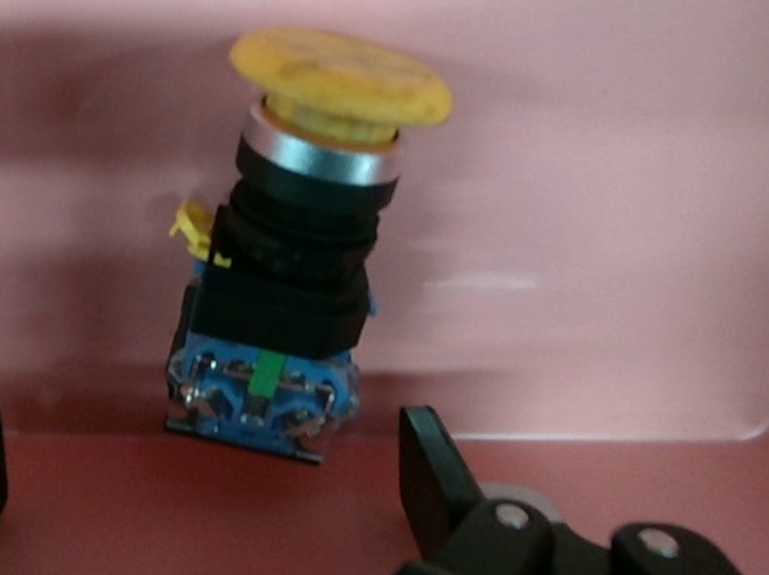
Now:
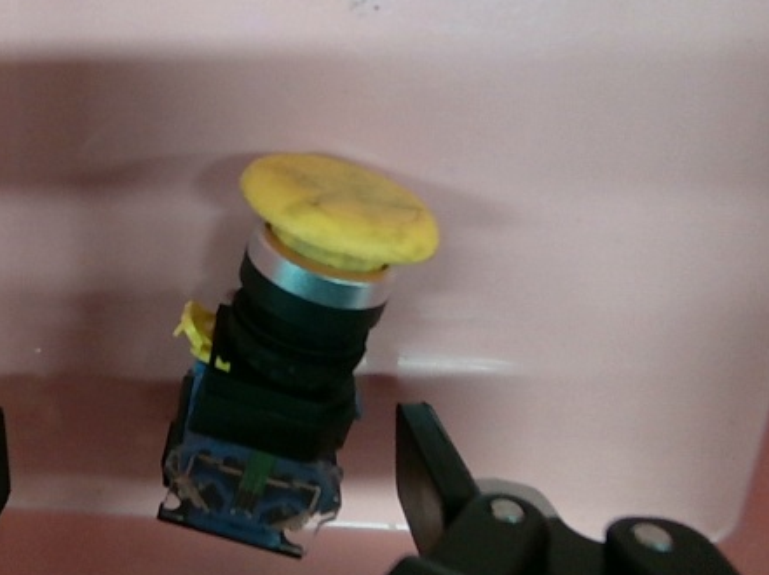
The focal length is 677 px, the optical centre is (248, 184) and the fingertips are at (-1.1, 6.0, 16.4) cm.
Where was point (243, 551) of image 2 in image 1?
[257, 460]
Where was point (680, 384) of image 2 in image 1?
[716, 272]
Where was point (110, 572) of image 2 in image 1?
[118, 489]
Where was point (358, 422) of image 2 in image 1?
[372, 319]
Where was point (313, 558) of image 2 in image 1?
[331, 464]
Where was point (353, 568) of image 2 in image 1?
[374, 474]
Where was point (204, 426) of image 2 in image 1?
[207, 327]
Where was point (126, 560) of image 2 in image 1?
[135, 478]
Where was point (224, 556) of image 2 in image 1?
[237, 467]
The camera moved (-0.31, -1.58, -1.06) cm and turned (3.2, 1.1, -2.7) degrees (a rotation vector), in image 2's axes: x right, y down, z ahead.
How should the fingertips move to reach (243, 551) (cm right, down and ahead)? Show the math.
In image 1: (257, 460)
Lens distortion: small
Corrected for the turn = (257, 460) rotated by (-3.2, -1.1, 2.7) degrees = (230, 505)
Shift in y = 505 - 551 = -46 px
Pixels from centre = 505 - 184 = 321 px
Depth = (focal length · move down - pixels from centre · move ahead) / shift = (677 · (-1.58) - 321 · (-1.06)) / (-46) = (-1069.66 - (-340.26)) / (-46) = -729.4 / (-46) = 15.9 cm
Right of the camera = (x - centre x) · depth / focal length = (243 - 248) · 15.9 / 677 = -0.1 cm
Down from the camera = (y - centre y) · depth / focal length = (551 - 184) · 15.9 / 677 = 8.6 cm
From the fingertips = (right, down, depth) - fingertips = (-0.1, 8.6, 15.9) - (-1.1, 6.0, 16.4) = (1.0, 2.6, -0.5) cm
Is that point where the fingertips would close? no
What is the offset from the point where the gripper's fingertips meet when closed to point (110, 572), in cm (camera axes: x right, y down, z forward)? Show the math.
In image 1: (118, 489)
Lens distortion: small
Corrected for the turn = (118, 489) rotated by (-3.2, -1.1, 2.7) degrees = (85, 530)
Shift in y = 530 - 572 = -42 px
Pixels from centre = 530 - 184 = 346 px
Depth = (focal length · move down - pixels from centre · move ahead) / shift = (677 · (-1.58) - 346 · (-1.06)) / (-42) = (-1069.66 - (-366.76)) / (-42) = -702.9 / (-42) = 16.7 cm
Right of the camera = (x - centre x) · depth / focal length = (110 - 248) · 16.7 / 677 = -3.4 cm
Down from the camera = (y - centre y) · depth / focal length = (572 - 184) · 16.7 / 677 = 9.6 cm
From the fingertips = (right, down, depth) - fingertips = (-3.4, 9.6, 16.7) - (-1.1, 6.0, 16.4) = (-2.3, 3.6, 0.3) cm
Is that point where the fingertips would close? no
